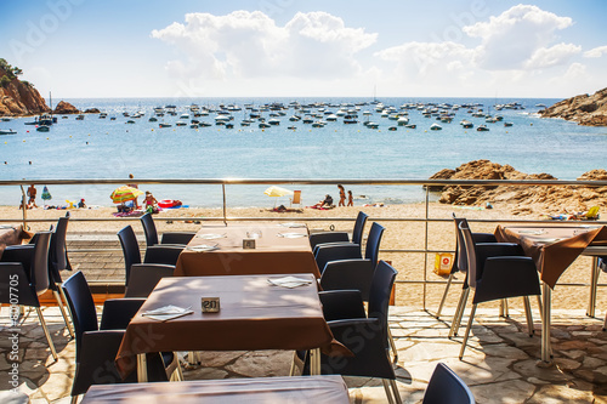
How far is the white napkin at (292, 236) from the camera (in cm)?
506.2
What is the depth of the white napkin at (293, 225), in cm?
554.1
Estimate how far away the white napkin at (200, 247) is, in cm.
463.5
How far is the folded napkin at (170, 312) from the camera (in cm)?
306.2
